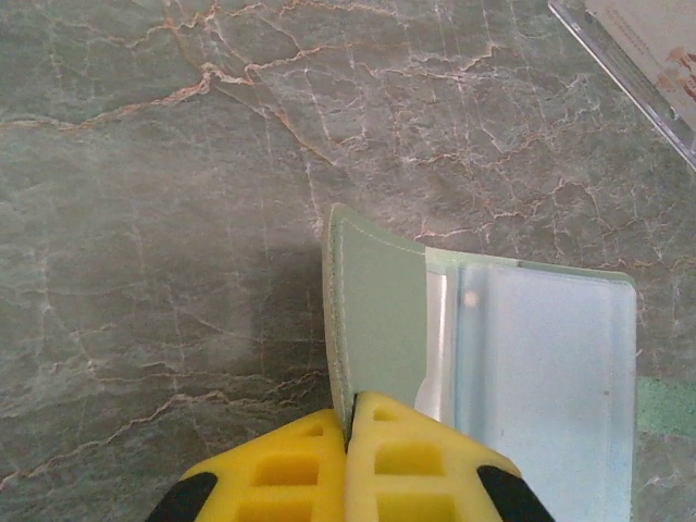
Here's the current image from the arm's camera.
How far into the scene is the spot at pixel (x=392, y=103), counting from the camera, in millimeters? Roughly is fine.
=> 143 mm
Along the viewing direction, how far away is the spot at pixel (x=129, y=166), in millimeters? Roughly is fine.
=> 112 mm
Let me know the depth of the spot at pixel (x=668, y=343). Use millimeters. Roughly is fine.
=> 186 mm
